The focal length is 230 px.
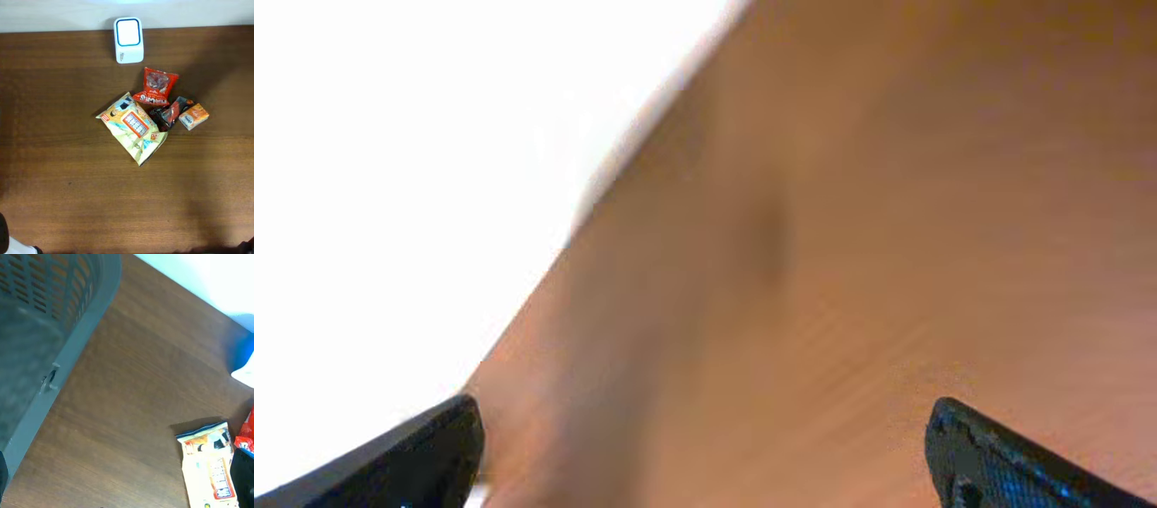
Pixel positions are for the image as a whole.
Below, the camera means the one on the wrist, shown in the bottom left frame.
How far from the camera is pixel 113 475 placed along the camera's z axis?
0.472m

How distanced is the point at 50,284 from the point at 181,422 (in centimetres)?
38.9

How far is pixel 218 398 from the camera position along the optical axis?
1.851 ft

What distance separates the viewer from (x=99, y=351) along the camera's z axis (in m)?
0.501

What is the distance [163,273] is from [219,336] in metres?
0.214

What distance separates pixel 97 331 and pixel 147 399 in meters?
0.187

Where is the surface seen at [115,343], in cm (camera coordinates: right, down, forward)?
(-2.7, -8.4, 51.4)

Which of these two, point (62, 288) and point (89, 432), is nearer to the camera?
point (62, 288)

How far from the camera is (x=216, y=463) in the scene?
0.501 m

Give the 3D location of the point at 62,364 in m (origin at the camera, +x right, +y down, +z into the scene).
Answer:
(-0.056, -0.014, 0.195)

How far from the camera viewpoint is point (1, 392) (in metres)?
0.416

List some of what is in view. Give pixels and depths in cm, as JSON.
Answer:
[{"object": "yellow bag", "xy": [212, 465], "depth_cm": 50.1}]

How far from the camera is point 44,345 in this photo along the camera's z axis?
448 millimetres

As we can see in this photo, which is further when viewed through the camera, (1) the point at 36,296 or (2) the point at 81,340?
(1) the point at 36,296

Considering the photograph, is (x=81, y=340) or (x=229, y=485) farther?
(x=229, y=485)

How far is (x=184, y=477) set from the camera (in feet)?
1.678

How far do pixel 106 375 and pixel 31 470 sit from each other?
0.239 metres

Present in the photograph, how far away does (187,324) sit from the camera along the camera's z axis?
1.870 feet
